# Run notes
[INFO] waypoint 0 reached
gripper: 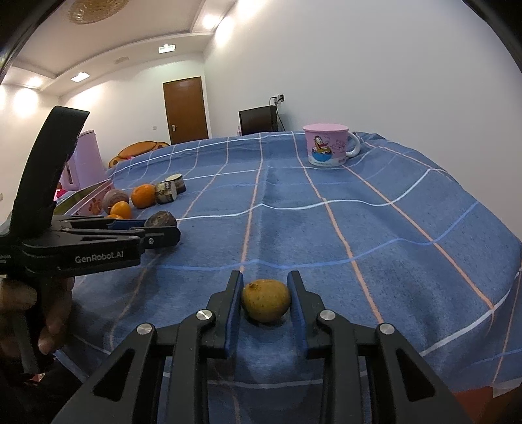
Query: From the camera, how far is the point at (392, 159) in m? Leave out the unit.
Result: 0.272
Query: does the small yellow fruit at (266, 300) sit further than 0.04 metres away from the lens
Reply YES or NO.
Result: YES
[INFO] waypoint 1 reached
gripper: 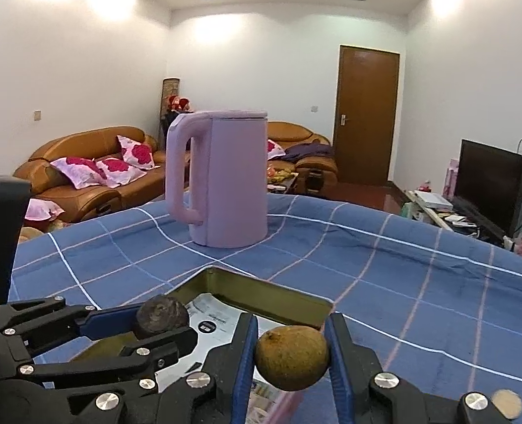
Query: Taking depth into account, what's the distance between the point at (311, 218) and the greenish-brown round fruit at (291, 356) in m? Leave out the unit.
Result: 0.440
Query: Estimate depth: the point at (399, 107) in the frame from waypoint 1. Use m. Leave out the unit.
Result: 3.971
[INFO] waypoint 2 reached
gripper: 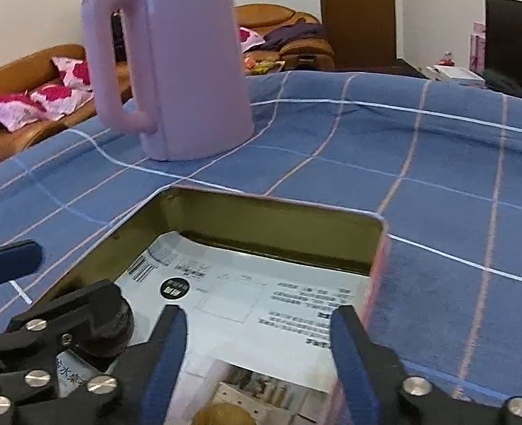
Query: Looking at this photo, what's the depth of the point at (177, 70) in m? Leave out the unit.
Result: 0.347
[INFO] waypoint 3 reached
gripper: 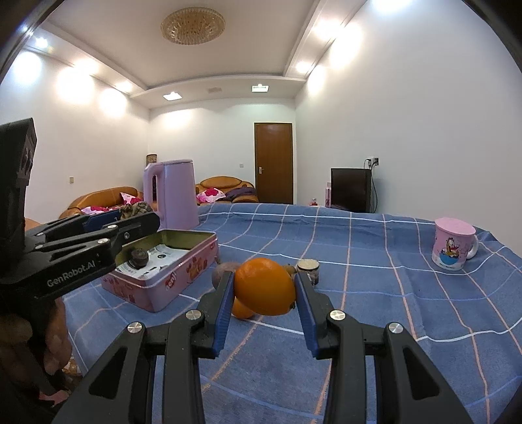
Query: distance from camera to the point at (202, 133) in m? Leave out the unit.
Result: 4.129
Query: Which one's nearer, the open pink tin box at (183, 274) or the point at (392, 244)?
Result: open pink tin box at (183, 274)
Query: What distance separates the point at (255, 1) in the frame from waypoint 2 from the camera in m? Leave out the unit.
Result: 3.685
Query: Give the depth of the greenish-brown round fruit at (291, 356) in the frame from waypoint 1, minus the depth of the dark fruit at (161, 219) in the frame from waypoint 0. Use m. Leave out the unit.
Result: -0.088
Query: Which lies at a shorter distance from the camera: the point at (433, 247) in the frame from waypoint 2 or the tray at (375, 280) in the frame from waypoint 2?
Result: tray at (375, 280) in the frame from waypoint 2
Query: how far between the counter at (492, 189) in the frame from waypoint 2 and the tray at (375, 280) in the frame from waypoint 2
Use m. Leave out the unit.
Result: 0.206
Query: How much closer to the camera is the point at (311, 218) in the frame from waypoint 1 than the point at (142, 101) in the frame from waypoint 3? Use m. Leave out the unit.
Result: 2.765
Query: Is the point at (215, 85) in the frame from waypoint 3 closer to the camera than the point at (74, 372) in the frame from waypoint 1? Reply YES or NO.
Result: NO
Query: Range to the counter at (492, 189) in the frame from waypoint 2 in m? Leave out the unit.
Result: 0.280
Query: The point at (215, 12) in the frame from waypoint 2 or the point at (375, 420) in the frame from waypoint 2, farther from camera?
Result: point at (215, 12) in the frame from waypoint 2
